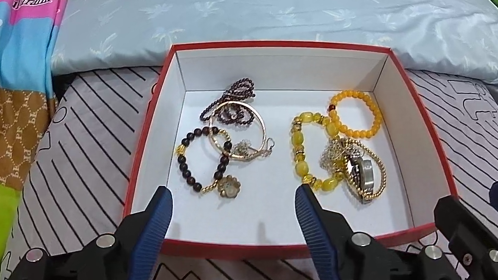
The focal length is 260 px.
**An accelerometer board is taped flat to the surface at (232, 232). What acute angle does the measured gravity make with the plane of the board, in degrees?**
90 deg

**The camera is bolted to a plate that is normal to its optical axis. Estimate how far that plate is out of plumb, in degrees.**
57 deg

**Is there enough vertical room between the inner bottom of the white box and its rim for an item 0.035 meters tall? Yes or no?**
Yes

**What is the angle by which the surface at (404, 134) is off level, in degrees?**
88 deg

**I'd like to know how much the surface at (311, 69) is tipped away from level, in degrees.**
87 deg

